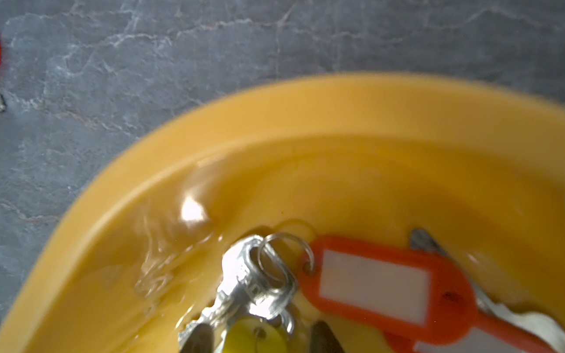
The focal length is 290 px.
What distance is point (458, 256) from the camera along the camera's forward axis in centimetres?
8.9

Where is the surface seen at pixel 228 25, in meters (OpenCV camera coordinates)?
(-0.019, -0.048, 0.097)

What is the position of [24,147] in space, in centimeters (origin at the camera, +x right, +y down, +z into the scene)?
(-11.2, -1.2, 11.9)

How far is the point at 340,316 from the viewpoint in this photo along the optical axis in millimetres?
94

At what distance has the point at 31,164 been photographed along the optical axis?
0.392 ft

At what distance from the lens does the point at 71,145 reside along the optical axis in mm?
114

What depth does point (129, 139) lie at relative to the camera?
109 millimetres

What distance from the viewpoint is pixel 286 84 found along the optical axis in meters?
0.096

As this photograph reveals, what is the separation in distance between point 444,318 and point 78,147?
0.139 meters

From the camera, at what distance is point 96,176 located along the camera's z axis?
114 millimetres

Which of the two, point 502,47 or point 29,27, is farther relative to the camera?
point 29,27

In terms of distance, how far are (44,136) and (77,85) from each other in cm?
2.7

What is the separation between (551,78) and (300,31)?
2.74 inches

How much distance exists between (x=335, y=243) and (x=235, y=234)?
0.033 m

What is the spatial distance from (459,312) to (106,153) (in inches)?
5.04

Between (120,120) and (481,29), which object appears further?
(120,120)

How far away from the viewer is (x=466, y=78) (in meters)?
0.087

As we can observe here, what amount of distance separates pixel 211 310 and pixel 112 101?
8.2 centimetres

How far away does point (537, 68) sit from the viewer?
0.274 ft

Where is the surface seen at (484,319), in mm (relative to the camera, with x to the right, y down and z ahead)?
(55, 37, 88)

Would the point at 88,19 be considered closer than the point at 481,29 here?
No
